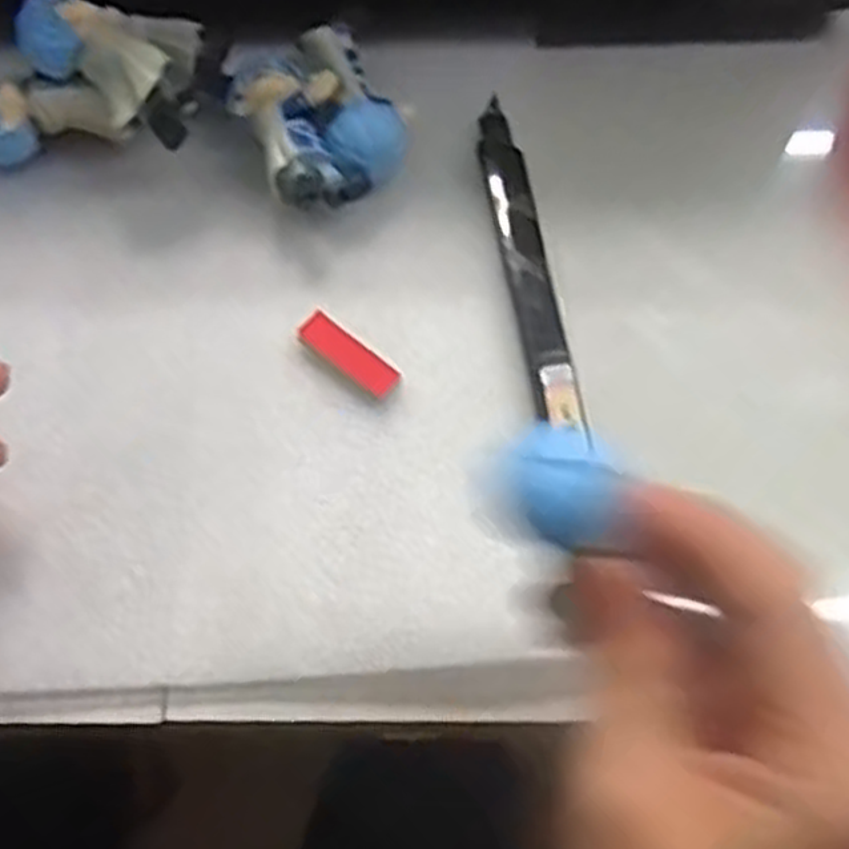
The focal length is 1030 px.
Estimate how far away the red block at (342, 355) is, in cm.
34.2
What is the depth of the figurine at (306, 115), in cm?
36.2
